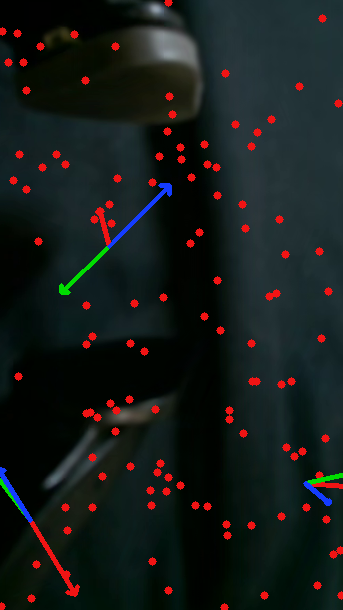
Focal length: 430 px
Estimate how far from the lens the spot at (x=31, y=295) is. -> 5.2 in.
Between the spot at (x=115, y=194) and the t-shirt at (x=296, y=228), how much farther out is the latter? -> 0.9 in.
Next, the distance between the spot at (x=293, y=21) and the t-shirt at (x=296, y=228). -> 4.2 in.
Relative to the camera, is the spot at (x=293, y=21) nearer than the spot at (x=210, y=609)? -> No.
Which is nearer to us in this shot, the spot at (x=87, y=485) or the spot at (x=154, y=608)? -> The spot at (x=87, y=485).
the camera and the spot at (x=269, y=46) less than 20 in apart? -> Yes.
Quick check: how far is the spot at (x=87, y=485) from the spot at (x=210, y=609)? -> 3.3 in.
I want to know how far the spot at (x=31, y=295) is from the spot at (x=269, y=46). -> 6.0 in.
